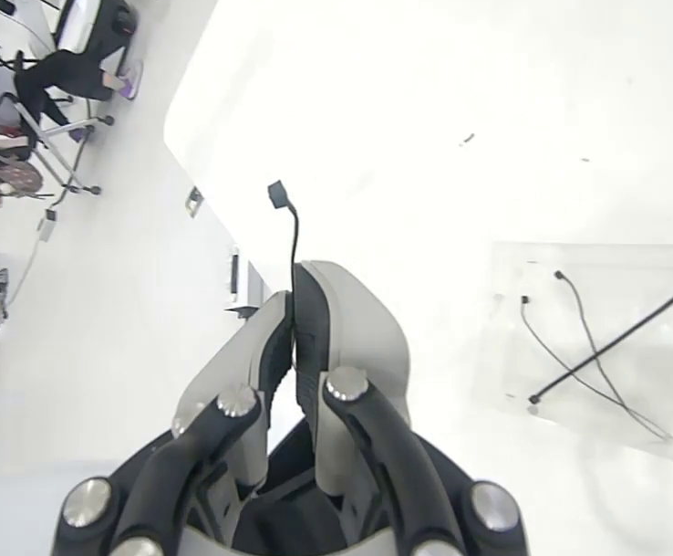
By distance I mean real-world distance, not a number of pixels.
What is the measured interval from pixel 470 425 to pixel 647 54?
237 mm

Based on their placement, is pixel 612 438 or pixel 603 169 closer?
pixel 612 438

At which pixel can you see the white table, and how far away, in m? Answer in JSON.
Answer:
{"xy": [496, 15], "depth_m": 0.308}

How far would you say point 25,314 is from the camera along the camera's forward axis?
3.13 meters

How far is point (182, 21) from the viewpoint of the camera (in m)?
2.06

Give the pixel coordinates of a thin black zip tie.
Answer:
(295, 225)

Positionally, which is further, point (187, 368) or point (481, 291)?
point (187, 368)

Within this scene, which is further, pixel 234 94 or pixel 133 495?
pixel 234 94

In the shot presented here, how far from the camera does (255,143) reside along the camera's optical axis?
0.46 m

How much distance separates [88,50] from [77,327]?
64.58 inches

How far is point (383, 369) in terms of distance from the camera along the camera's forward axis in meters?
0.10

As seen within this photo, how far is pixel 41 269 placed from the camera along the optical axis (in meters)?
3.03

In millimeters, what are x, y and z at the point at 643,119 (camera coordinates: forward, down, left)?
(245, -86, -166)

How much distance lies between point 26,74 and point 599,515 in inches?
117.45

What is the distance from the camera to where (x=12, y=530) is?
0.882ft

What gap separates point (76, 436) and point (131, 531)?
8.977 ft

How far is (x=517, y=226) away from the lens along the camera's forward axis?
0.28m

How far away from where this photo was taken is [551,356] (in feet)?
0.83

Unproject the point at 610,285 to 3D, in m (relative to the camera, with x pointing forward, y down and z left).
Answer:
(0.241, 0.005, -0.148)
